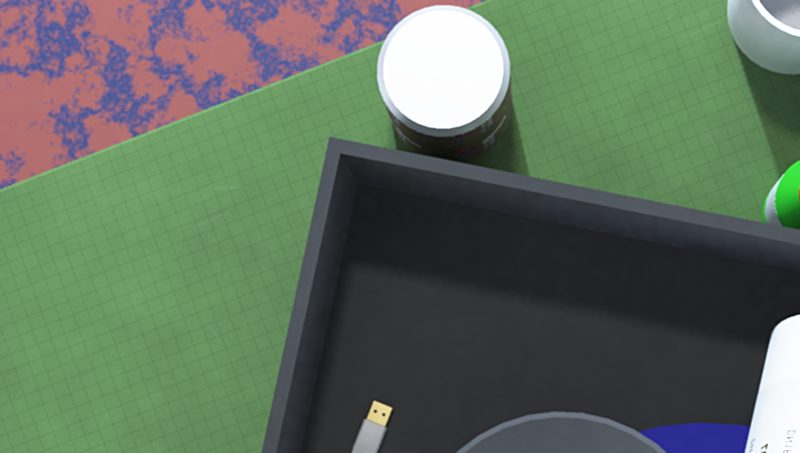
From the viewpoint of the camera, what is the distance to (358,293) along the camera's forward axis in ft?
4.105

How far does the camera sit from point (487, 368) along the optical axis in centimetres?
124.1

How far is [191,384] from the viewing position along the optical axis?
4.118 feet

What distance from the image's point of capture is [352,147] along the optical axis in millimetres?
1143

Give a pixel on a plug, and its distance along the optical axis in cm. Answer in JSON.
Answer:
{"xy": [373, 429], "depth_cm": 123.3}

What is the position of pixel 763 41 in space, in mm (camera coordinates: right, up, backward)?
(209, 106, -1201)

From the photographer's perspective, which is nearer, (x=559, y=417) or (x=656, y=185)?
(x=559, y=417)

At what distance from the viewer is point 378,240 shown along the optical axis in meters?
1.254

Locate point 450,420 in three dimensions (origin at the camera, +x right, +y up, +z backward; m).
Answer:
(0.030, -0.115, -1.239)

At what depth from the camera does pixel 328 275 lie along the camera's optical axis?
1.204 metres

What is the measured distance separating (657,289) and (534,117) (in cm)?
12.7

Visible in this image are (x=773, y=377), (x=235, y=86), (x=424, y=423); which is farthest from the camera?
(x=235, y=86)

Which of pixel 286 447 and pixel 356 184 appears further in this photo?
pixel 356 184

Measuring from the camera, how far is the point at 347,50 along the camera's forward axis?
2.170 metres

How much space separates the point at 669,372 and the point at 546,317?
7.9 cm

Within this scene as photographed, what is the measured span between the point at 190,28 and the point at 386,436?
102.2cm

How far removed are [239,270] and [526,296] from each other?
174 mm

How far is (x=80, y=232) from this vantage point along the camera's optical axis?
127.1 cm
